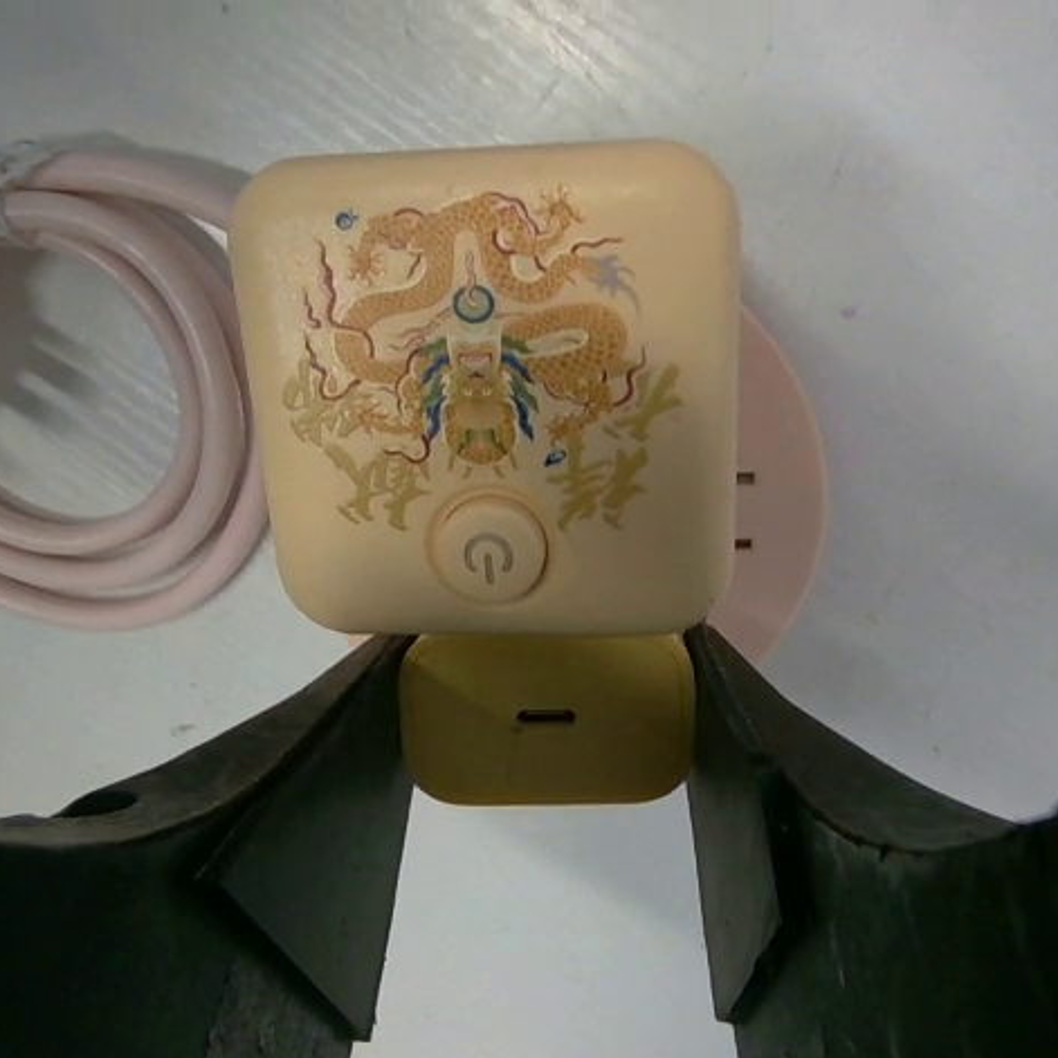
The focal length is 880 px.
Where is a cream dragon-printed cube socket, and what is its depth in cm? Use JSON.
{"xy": [490, 335], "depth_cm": 9.5}
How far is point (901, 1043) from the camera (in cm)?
5.2
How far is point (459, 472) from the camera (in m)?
0.10
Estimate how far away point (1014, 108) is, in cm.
16.1
